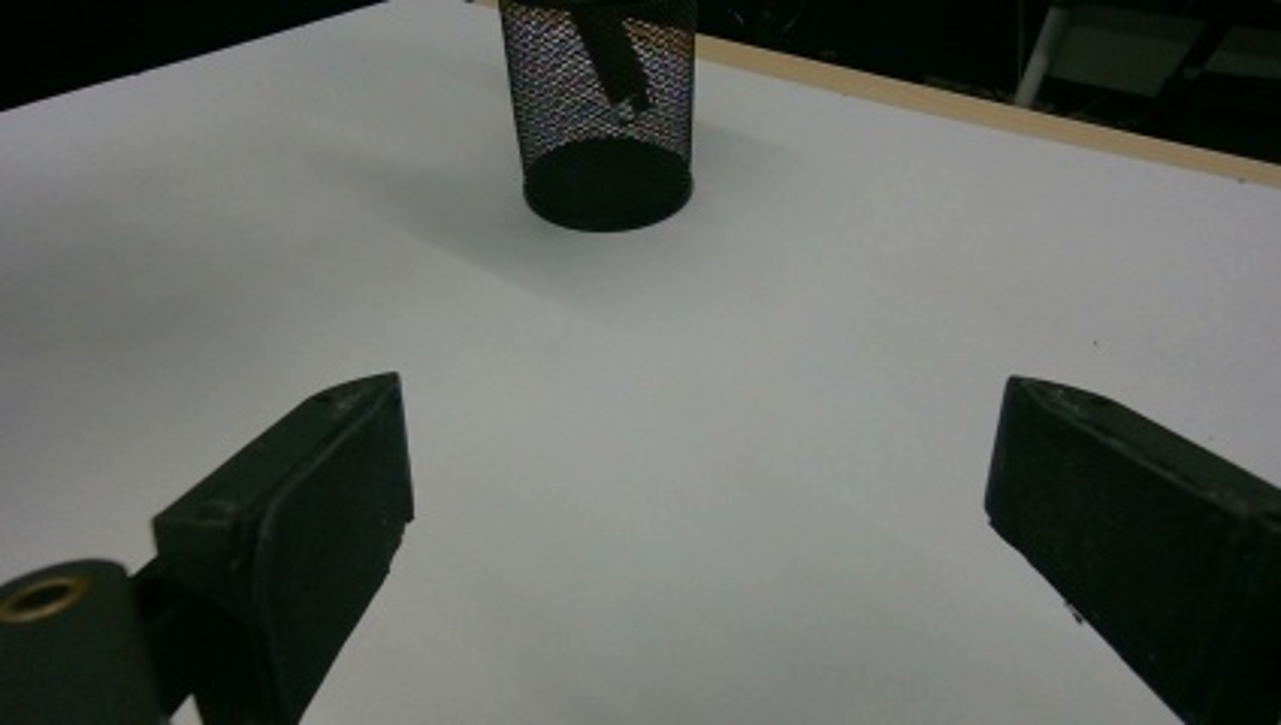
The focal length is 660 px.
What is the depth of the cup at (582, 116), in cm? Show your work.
Real size ≈ 7.5 cm
Endpoints: (515, 116), (690, 116)
Size in pixels = 690 - 515 = 175 px
Distance from the camera = focal length × real size / size in pixels = 660 × 7.5 / 175 = 28.3 cm
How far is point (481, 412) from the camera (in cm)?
22.2
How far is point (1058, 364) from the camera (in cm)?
23.3
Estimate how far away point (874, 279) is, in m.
0.270
